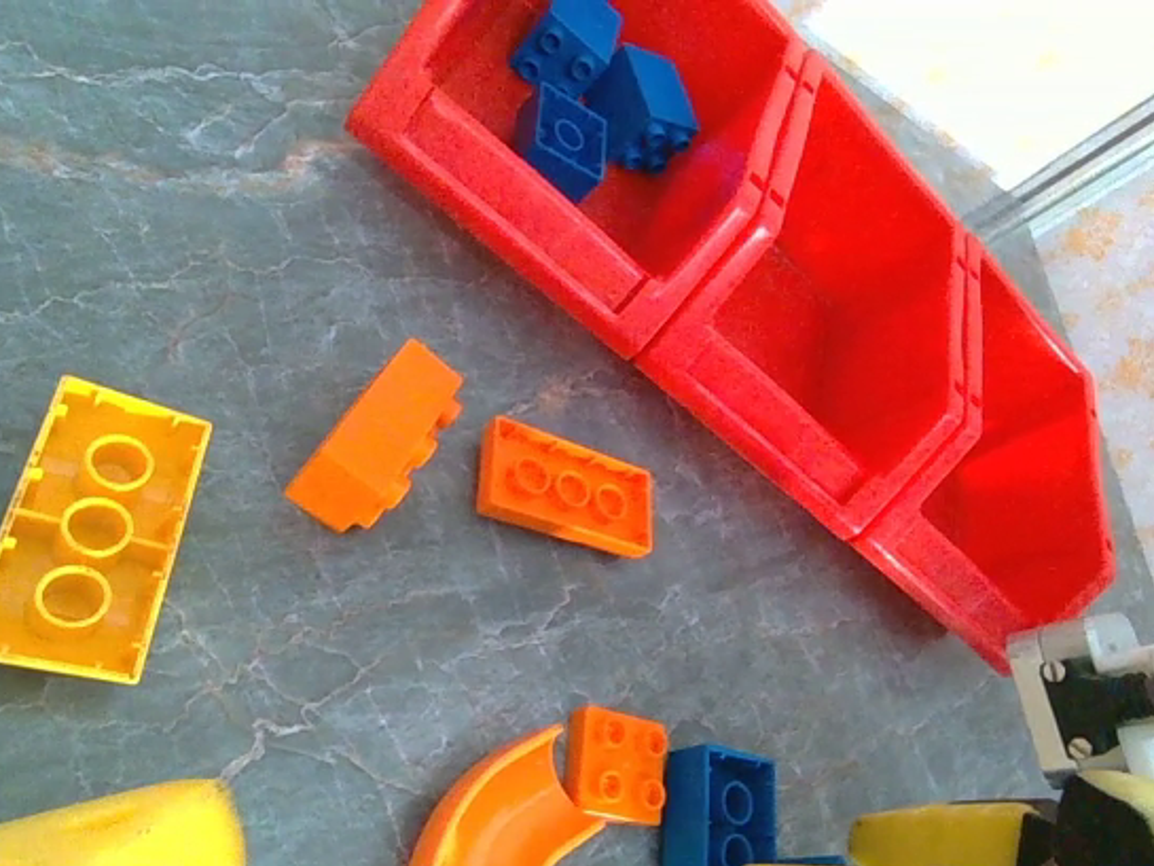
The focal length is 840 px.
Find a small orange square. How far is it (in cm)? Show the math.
Pixel: (615, 750)
Edges: (612, 820), (619, 712)
Size in the image = √((619 - 612)² + (820 - 712)²) = 108 px
Actual size ≈ 3.2 cm
Distance = focal length · actual size / size in the image = 840 · 3.2 / 108 = 24.9 cm
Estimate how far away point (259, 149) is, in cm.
26.2
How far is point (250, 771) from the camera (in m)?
0.199
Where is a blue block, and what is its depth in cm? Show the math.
Pixel: (718, 824)
Edges: (661, 830), (776, 830)
Size in the image = 776 - 661 = 115 px
Actual size ≈ 3.7 cm
Distance = focal length · actual size / size in the image = 840 · 3.7 / 115 = 27.0 cm
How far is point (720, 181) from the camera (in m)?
0.308
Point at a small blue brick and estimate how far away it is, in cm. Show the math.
Pixel: (560, 136)
Edges: (525, 106), (602, 172)
Size in the image = √((602 - 525)² + (172 - 106)²) = 101 px
Actual size ≈ 3.8 cm
Distance = focal length · actual size / size in the image = 840 · 3.8 / 101 = 31.6 cm
